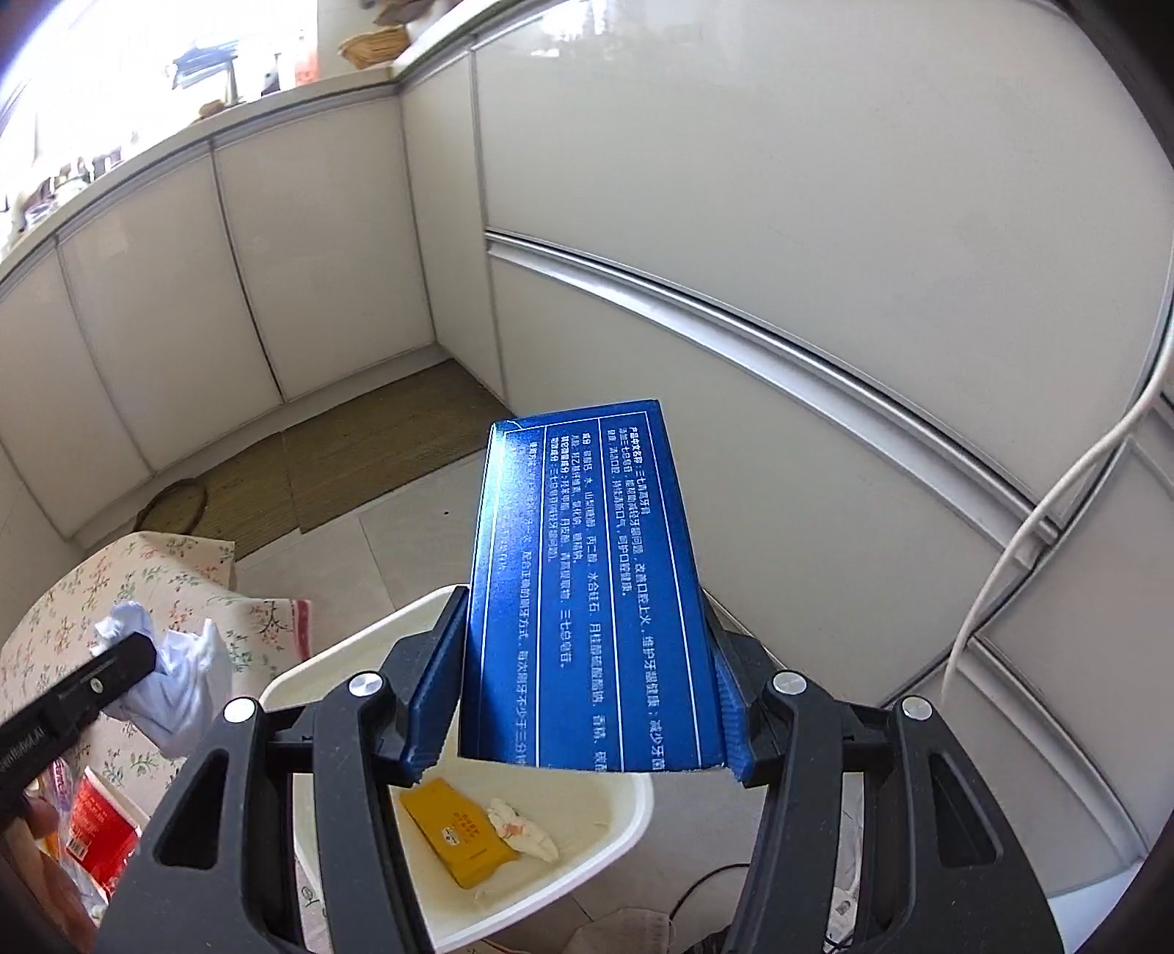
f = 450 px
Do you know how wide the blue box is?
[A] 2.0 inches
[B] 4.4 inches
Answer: [A] 2.0 inches
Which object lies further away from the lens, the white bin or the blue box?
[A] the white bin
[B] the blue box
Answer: [A] the white bin
